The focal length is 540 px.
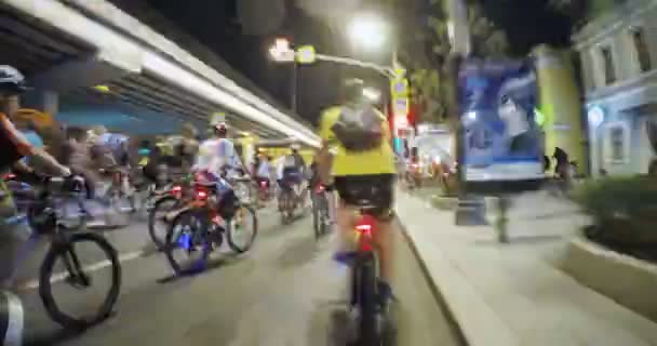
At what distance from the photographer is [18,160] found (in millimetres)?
3326

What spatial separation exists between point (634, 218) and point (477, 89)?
5.09m

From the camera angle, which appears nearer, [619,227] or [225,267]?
[619,227]

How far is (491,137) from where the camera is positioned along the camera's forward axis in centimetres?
947

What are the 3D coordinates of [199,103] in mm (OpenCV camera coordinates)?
(-6048, -3265, 25500)

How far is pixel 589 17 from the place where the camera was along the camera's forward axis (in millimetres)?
5730

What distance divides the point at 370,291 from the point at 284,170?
8941 millimetres

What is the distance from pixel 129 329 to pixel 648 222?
417 centimetres

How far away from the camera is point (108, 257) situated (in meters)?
4.39

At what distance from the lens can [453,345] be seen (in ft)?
12.6

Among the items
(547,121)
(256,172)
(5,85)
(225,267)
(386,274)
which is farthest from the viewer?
(256,172)

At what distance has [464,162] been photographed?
987 centimetres

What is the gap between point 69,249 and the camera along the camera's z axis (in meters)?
4.03

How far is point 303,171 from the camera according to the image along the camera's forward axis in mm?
13477

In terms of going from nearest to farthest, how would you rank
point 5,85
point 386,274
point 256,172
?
point 5,85, point 386,274, point 256,172

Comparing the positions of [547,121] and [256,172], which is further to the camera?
[256,172]

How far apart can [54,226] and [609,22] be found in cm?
535

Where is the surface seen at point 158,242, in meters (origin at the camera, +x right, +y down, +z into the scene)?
(-2.44, 1.00, 7.80)

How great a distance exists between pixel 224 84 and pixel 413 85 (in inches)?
411

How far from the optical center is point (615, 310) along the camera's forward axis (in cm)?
424

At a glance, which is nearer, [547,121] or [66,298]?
[66,298]

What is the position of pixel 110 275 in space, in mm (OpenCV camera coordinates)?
(-1775, 832, 4438)

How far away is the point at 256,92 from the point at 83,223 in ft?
93.0
